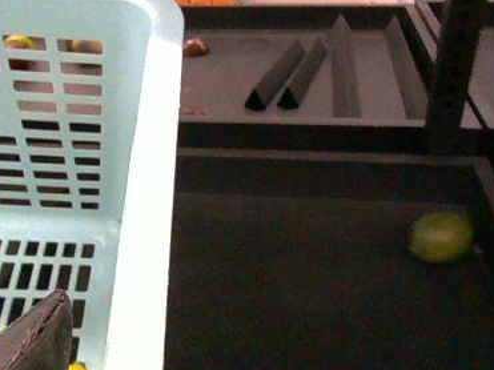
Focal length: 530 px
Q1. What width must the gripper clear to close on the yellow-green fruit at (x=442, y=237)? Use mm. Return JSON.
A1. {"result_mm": 84}

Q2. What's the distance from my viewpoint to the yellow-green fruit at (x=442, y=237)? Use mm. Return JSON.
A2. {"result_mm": 692}

